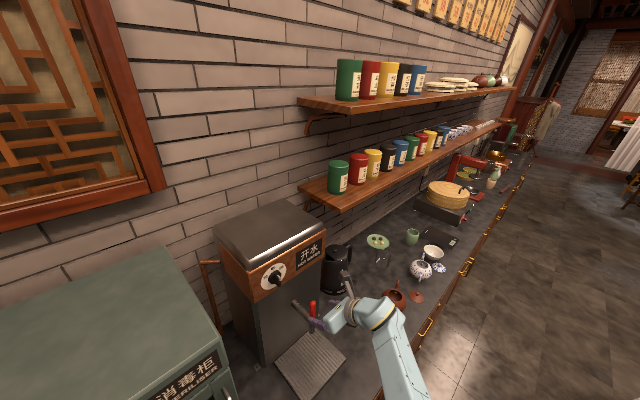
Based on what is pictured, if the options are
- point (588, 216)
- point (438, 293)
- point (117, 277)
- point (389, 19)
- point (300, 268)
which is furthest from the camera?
point (588, 216)

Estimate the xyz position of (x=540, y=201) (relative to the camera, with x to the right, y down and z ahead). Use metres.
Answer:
(3.828, 0.026, 4.060)

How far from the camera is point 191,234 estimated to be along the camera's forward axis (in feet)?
2.530

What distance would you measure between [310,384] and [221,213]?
0.694m

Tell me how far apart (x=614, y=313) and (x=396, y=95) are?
3063 mm

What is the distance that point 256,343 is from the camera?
32.59 inches

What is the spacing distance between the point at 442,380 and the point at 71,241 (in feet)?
7.085

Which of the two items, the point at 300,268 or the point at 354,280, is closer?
the point at 300,268

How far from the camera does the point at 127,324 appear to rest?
18.51 inches

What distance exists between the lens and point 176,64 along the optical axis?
576 mm

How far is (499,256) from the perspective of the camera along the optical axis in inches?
109.80

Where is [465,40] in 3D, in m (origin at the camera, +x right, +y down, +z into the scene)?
(1.056, -1.158, 1.697)

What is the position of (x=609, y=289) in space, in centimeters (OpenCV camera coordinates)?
(299.6, 92.6, 242.0)

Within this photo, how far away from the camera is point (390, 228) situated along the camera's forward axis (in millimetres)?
1732

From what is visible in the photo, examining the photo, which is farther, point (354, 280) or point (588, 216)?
point (588, 216)

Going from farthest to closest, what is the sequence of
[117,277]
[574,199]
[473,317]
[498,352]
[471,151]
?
[574,199], [471,151], [473,317], [498,352], [117,277]

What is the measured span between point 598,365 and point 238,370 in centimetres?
264.7

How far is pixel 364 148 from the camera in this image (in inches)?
51.27

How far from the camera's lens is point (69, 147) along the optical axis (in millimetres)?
492

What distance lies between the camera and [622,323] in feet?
6.848

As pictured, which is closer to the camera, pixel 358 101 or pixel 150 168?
pixel 150 168

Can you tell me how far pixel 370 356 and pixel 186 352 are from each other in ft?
2.565

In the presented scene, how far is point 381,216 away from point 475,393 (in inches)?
52.63
